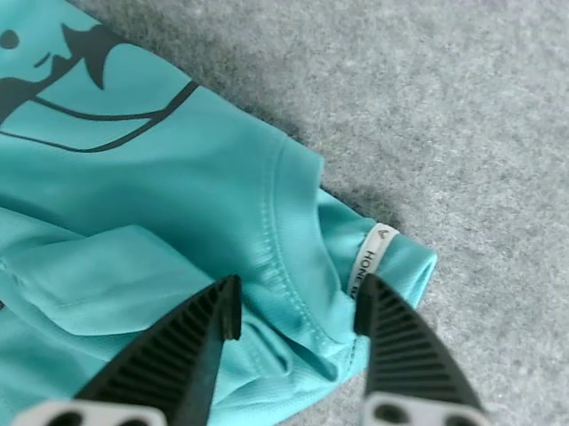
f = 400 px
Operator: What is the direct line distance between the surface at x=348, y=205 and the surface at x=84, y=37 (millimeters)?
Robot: about 140 millimetres
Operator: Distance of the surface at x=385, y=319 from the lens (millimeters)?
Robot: about 103 millimetres
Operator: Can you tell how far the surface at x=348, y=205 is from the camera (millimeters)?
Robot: about 194 millimetres
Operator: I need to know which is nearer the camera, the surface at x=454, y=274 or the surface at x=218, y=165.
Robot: the surface at x=218, y=165
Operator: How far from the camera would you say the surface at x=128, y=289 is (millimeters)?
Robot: about 141 millimetres
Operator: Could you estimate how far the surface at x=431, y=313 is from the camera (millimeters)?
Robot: about 197 millimetres
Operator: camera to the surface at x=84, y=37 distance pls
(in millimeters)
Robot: about 174 millimetres
